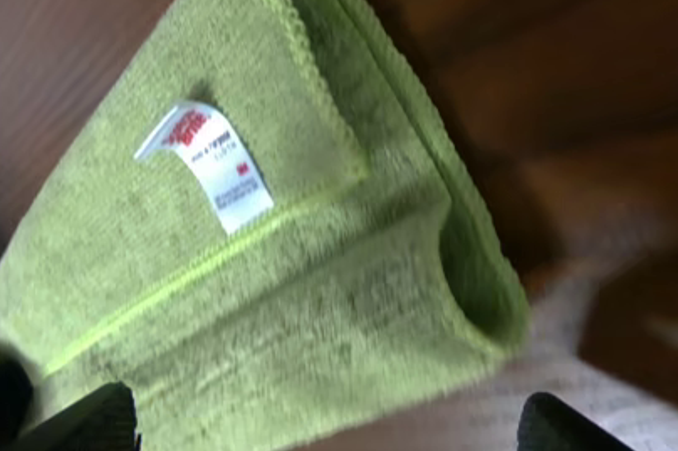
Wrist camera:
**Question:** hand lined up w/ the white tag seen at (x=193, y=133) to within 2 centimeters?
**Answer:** No

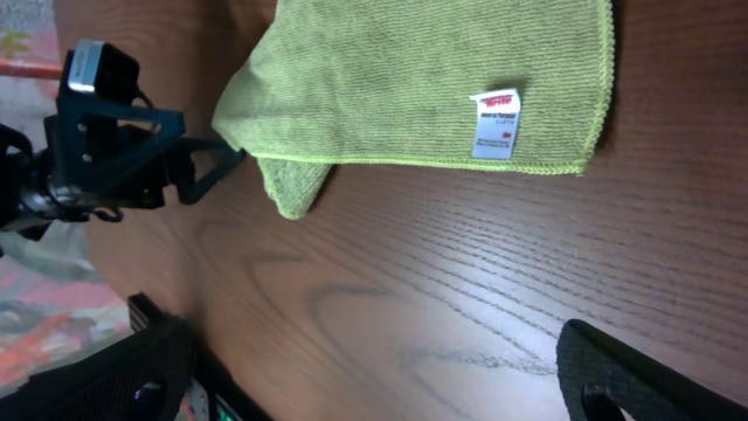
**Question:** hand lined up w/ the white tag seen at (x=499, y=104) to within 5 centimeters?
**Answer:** No

